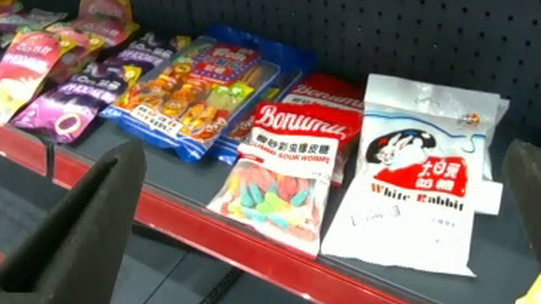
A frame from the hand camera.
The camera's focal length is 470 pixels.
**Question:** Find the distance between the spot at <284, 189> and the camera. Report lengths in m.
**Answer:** About 0.488 metres

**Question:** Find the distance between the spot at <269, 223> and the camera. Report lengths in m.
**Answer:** About 0.473 metres

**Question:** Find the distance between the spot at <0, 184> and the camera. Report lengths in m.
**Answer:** About 1.111 metres

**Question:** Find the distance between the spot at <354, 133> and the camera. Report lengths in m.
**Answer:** About 0.511 metres

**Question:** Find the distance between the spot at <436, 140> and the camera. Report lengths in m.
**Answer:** About 0.487 metres

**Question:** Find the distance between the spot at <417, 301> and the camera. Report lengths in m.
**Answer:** About 0.413 metres

